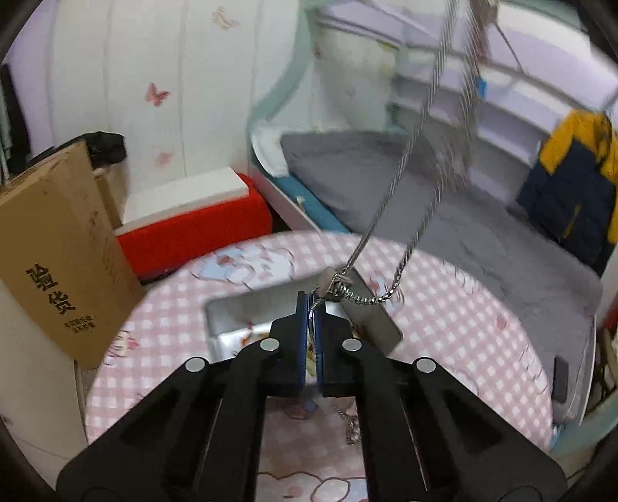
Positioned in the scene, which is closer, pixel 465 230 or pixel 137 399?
pixel 137 399

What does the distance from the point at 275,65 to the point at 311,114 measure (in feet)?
1.323

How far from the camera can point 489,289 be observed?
0.574 m

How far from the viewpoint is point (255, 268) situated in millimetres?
294

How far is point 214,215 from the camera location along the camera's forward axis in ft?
3.340

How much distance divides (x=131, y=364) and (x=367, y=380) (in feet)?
0.808

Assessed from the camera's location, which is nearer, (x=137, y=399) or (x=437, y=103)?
(x=137, y=399)

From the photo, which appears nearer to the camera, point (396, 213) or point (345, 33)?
point (396, 213)

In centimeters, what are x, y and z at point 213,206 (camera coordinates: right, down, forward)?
(-44.0, -14.6, 101.9)

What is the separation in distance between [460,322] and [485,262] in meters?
0.563

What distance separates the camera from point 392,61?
137.5 cm

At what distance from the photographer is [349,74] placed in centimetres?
129.9

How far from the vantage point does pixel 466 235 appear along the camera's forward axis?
0.752m

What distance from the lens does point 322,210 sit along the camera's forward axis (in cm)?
92.0

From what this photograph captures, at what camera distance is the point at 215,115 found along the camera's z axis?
1063 mm

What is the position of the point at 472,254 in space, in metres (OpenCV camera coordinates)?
(0.553, 0.054, 0.684)

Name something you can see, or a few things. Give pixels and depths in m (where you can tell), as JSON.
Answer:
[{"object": "grey bed", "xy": [444, 216], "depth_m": 0.828}, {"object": "silver necklace", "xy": [386, 201]}, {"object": "open metal tin", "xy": [247, 309], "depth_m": 0.208}, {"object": "pink checked table", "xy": [464, 328], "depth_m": 0.245}]

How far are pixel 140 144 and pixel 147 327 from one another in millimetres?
1124
